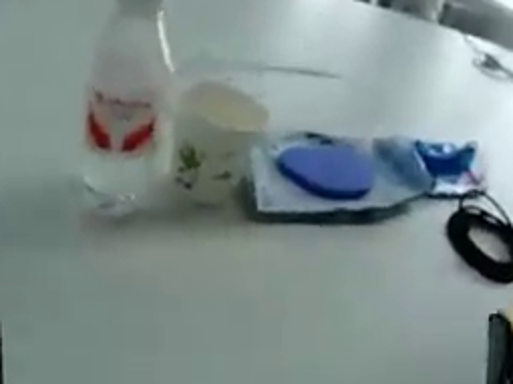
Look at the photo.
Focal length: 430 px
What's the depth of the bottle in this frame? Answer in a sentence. The distance from the camera to the bottle is 25.8 cm.
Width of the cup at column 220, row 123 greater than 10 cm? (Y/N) N
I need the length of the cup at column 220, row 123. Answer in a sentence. The longest visible dimension of the cup at column 220, row 123 is 9.7 cm.
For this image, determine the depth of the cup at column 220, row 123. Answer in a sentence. Seen from the camera, the cup at column 220, row 123 lies at a depth of 32.6 cm.
